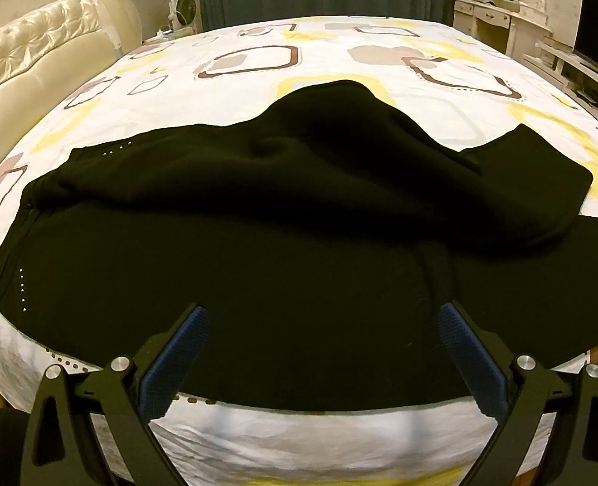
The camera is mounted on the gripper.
**Please tell me the depth of pixel x=328, y=47 as seen from the camera.**
Its depth is about 20.9 inches.

**is pixel x=520, y=211 behind pixel x=164, y=398 depth-wise**
Yes.

**In this image, which is closer: pixel x=173, y=301 or pixel x=508, y=93?**
The nearer one is pixel x=173, y=301.

**I wonder if pixel x=198, y=137 is further away from the camera than pixel x=218, y=191.**
Yes.

**Measure how far pixel x=198, y=137 and pixel x=508, y=93 are from each other.**
Roughly 19.9 inches.

